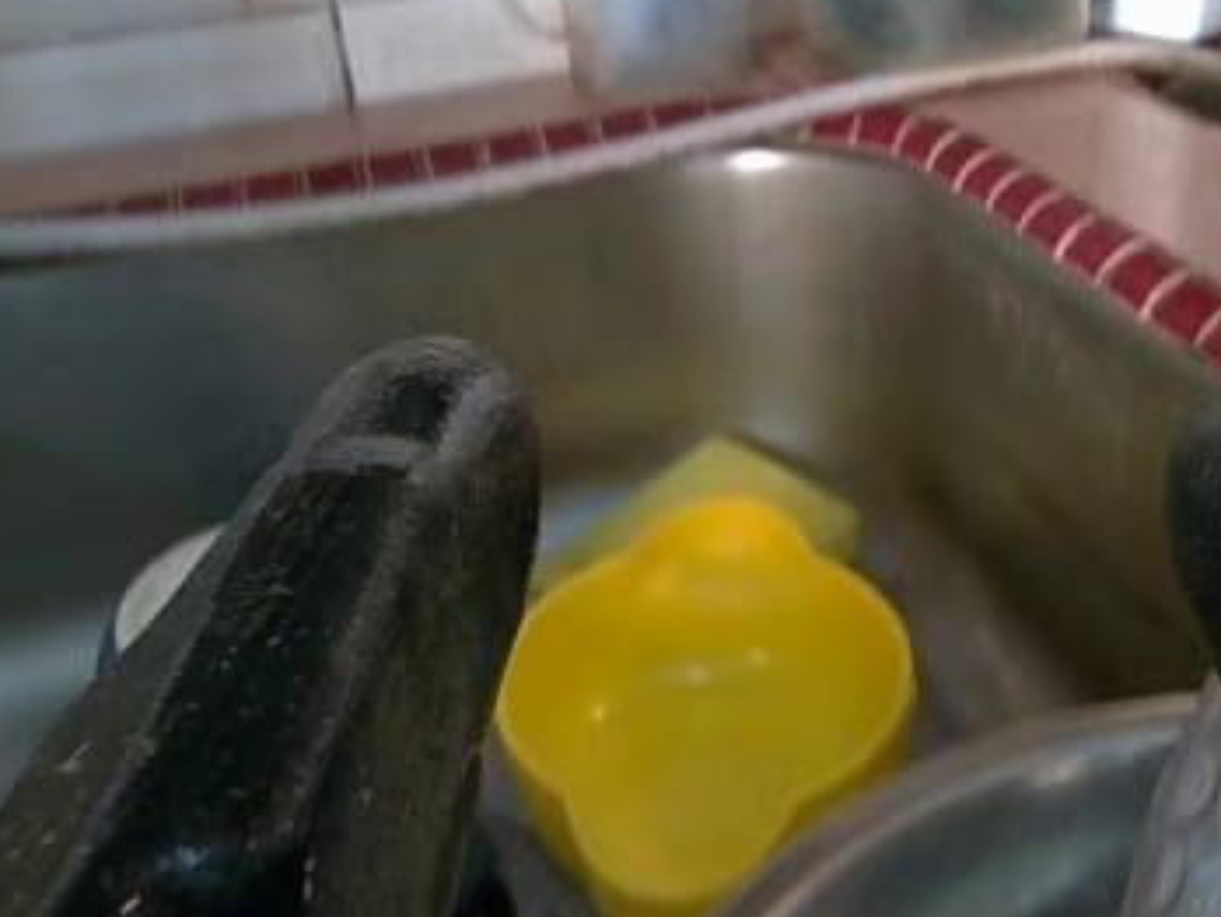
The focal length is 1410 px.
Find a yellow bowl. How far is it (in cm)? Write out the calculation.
Location: (690, 698)
Endpoints: (538, 828), (853, 571)
Apparent size = sqrt((853 - 538)^2 + (828 - 571)^2) = 407 px
Actual size: about 10.9 cm
Distance = focal length * actual size / apparent size = 1410 * 10.9 / 407 = 37.8 cm
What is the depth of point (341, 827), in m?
0.062
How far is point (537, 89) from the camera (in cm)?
51.9
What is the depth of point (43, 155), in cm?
48.7
